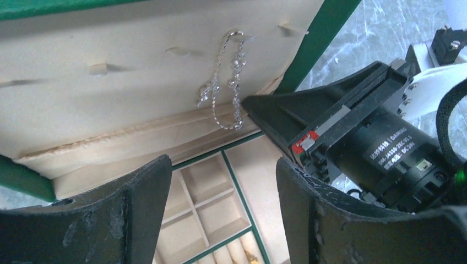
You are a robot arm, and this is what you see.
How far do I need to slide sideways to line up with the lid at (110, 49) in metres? The off-center distance of the lid at (110, 49) from the gripper centerline is 0.054 m left.
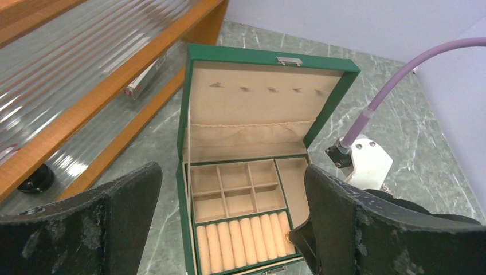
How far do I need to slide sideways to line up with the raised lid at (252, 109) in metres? The off-center distance of the raised lid at (252, 109) from the gripper centerline is 0.019 m right.
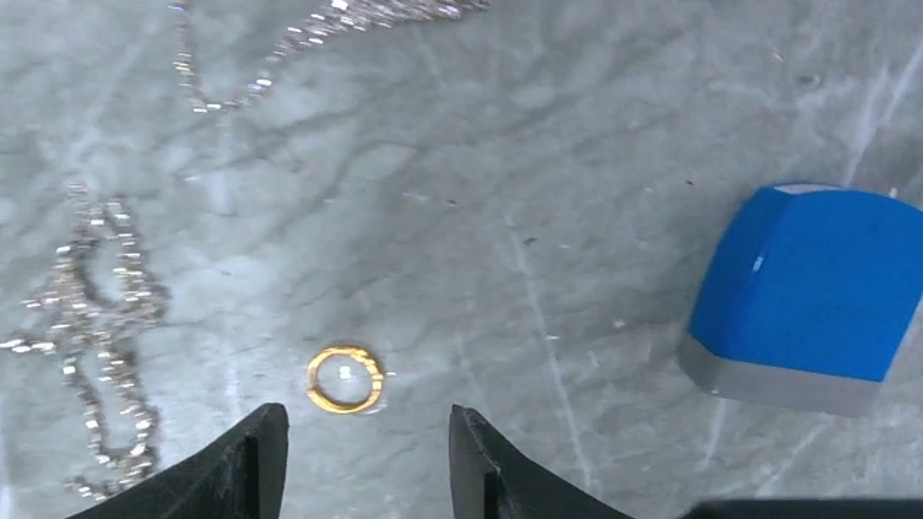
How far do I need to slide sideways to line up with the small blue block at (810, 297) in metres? The off-center distance of the small blue block at (810, 297) from the gripper centerline is 0.103 m right.
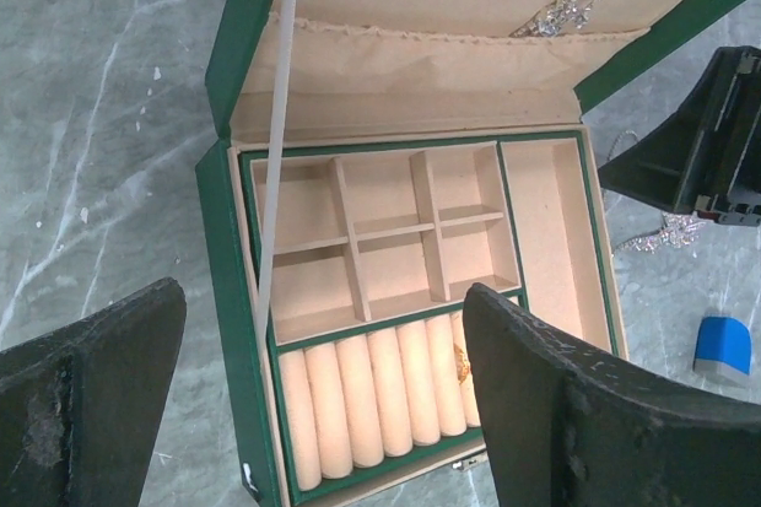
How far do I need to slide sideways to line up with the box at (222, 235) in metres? The off-center distance of the box at (222, 235) from the gripper centerline is 0.051 m left.
